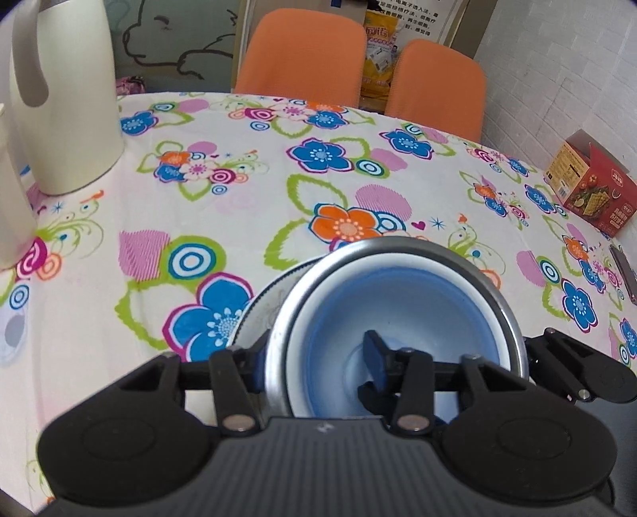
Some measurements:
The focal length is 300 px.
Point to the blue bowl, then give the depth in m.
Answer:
x=378, y=310, 0.150 meters
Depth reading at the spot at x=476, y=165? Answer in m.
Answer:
0.447 meters
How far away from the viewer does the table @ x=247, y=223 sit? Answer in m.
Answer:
0.249 meters
